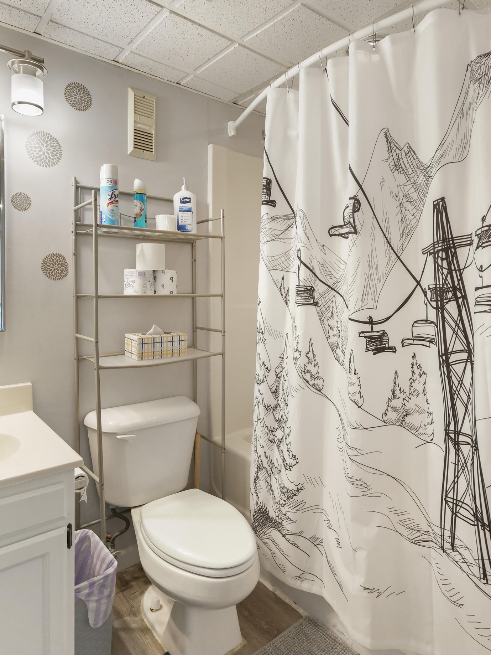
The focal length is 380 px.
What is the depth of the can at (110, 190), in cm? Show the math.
Endpoints: (109, 163), (109, 224)
Physical span ≈ 23.7 cm
Span in pixels = 224 − 163 = 61 px
Distance = focal length × physical span ÷ span in pixels = 380 × 23.7 ÷ 61 = 147.6 cm
